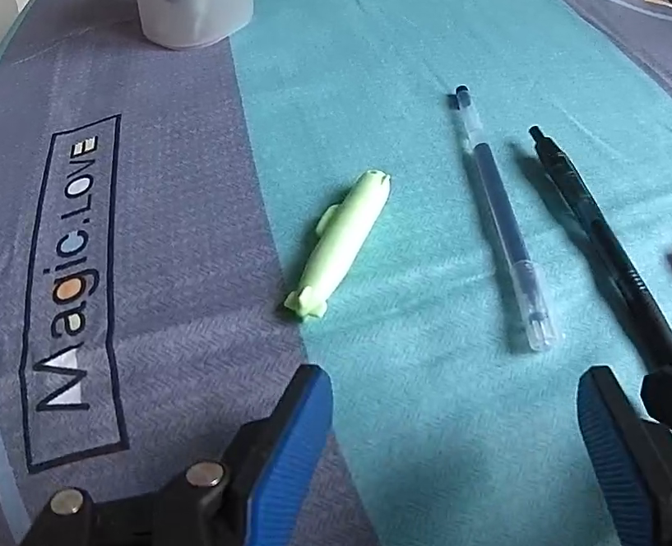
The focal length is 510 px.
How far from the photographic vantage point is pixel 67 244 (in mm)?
180

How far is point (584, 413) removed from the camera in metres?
0.10

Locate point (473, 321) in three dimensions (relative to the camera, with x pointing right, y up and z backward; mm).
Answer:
(45, -16, -161)

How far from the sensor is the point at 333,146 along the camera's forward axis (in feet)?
0.69

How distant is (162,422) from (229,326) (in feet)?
0.12

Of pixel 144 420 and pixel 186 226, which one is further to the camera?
pixel 186 226

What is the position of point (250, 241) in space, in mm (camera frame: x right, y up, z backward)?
(-31, 11, -181)

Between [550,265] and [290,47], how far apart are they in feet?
0.60

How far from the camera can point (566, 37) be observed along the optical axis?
281 mm

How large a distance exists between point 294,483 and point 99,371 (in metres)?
0.09

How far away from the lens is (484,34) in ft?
0.91

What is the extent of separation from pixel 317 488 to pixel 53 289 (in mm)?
118

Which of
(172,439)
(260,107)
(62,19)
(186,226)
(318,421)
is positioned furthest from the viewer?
(62,19)

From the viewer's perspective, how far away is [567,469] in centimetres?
13.0

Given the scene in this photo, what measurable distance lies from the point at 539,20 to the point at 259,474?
330 mm

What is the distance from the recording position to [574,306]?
0.536 feet

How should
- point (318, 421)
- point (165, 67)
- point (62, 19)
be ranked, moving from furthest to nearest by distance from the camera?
point (62, 19)
point (165, 67)
point (318, 421)

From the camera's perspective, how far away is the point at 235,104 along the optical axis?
0.23 metres

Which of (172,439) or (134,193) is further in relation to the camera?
(134,193)

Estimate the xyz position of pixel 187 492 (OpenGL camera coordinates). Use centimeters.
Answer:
(-2.7, -3.7, -7.9)

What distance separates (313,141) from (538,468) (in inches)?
6.13

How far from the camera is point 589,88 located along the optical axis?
24.6cm
